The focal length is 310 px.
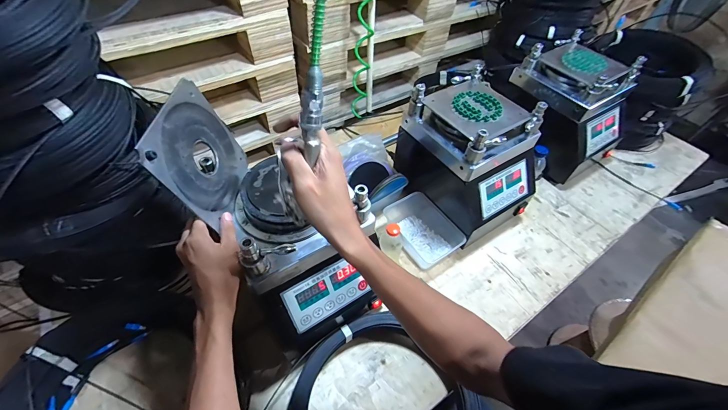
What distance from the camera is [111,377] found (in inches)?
21.46

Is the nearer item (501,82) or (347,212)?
(347,212)

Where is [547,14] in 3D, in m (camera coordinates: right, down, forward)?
(0.600, -0.623, 1.010)

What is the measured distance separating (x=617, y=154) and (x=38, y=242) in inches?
57.40

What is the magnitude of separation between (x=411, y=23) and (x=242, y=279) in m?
1.008

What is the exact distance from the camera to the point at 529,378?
0.298m

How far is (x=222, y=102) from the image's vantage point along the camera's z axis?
959 millimetres

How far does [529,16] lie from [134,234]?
127.2 centimetres

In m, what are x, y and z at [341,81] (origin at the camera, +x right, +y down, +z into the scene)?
(-0.077, -0.419, 1.044)

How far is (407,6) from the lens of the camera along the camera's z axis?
42.26 inches

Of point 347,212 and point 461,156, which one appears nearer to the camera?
point 347,212

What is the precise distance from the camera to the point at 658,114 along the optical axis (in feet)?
3.028

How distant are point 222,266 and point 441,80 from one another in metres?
1.123

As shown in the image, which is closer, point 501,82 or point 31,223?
point 31,223

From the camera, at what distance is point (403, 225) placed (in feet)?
2.576

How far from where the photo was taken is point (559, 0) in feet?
3.136

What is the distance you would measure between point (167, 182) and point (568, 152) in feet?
3.073

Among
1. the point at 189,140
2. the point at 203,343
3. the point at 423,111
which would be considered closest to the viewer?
the point at 203,343

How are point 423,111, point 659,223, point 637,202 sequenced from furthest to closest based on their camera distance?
point 659,223 > point 637,202 > point 423,111

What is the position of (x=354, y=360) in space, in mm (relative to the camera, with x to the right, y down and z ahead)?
(-18, 296, 587)

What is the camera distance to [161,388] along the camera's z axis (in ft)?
1.752

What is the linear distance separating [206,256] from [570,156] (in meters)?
0.915

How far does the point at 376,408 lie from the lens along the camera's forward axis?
54.1cm
